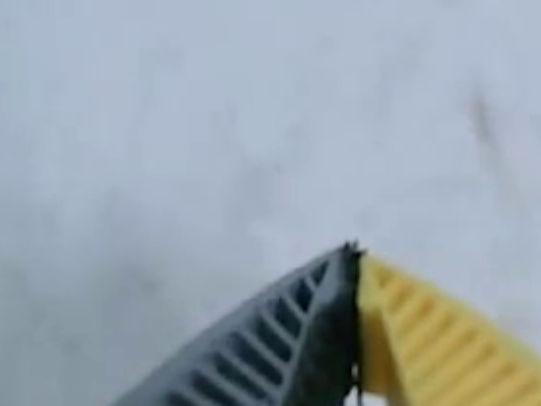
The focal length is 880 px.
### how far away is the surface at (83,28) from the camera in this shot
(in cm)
23.3

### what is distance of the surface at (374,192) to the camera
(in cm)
20.2

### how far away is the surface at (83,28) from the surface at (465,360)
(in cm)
16.0

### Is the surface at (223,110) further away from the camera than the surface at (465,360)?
Yes

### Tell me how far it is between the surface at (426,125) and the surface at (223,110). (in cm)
5.0

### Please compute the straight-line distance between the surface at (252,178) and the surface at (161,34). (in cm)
4.7

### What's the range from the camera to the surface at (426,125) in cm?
20.3

